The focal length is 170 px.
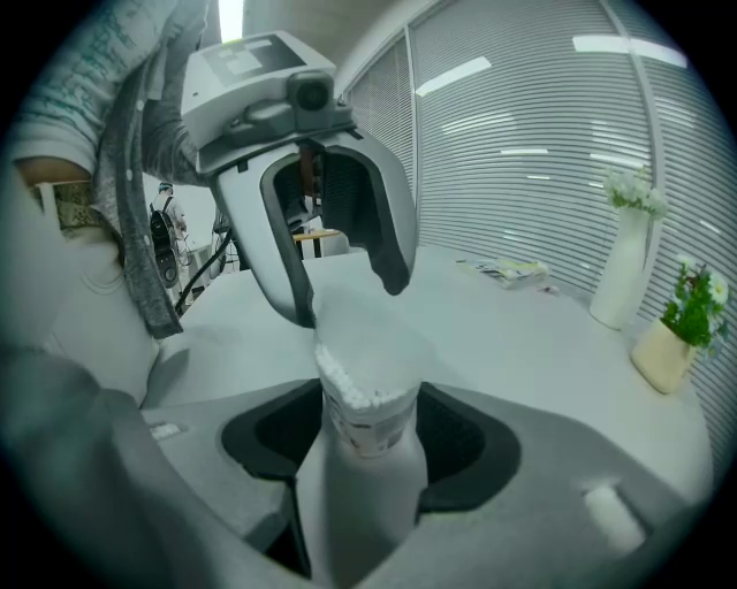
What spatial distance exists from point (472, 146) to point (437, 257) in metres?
0.60

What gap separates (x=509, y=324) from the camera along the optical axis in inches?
8.73

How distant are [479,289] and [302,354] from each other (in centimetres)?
36.6

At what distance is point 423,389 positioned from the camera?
6.5 cm

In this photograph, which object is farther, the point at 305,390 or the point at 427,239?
the point at 427,239

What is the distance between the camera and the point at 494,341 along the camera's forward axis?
19.3cm

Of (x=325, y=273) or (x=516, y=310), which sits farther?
(x=325, y=273)

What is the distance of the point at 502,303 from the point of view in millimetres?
288

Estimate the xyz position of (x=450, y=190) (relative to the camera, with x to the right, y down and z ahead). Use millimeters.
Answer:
(415, -553, 783)

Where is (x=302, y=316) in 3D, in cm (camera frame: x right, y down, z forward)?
(-3.4, 1.0, 8.1)

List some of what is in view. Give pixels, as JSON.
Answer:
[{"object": "cotton swab container", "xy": [367, 403]}]

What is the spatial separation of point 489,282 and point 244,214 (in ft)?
1.58

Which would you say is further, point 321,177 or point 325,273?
point 325,273

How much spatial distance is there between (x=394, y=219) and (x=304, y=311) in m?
0.07

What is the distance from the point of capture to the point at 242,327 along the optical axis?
0.756 ft

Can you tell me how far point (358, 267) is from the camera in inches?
20.03

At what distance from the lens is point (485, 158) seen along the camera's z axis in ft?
1.88

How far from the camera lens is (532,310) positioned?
26.0cm
